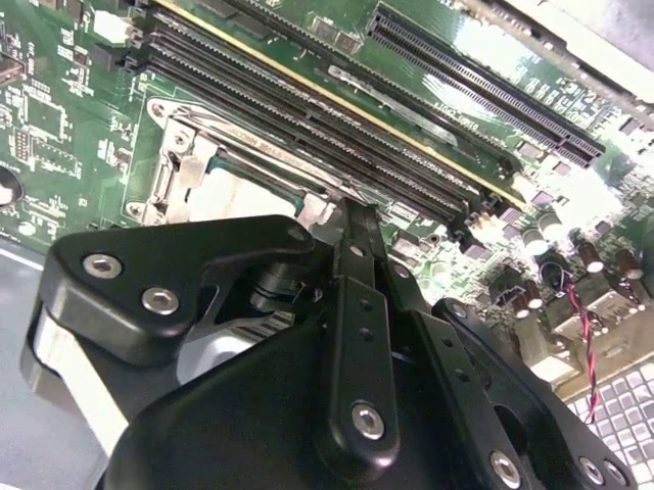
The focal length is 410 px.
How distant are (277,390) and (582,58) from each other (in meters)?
0.078

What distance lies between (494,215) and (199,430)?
5.10 inches

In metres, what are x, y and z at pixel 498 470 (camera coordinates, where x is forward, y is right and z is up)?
(0.065, 0.028, -0.037)

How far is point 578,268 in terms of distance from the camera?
0.591ft

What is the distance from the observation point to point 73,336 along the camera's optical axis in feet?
0.228

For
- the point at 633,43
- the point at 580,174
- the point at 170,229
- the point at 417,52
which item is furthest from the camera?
the point at 580,174

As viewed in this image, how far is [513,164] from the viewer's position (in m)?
0.144

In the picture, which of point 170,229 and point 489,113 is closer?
point 170,229

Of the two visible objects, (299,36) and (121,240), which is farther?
(299,36)

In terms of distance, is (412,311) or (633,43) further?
(412,311)

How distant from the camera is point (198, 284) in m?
0.081

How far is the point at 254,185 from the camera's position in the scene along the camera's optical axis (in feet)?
0.553

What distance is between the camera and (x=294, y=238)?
11.3 cm

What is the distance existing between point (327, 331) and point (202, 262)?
30 millimetres

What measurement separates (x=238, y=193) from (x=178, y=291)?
101 mm

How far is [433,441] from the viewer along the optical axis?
0.075 metres

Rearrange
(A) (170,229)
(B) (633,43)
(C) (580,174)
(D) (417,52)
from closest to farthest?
1. (B) (633,43)
2. (A) (170,229)
3. (D) (417,52)
4. (C) (580,174)

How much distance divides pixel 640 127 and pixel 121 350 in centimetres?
17.3

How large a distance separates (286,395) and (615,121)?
14.6 centimetres

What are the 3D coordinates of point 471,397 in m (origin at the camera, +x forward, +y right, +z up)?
(0.079, 0.029, -0.031)

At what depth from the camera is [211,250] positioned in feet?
0.298

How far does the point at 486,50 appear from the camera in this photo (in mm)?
132

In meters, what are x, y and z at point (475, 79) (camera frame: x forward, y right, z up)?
(0.129, 0.048, 0.052)
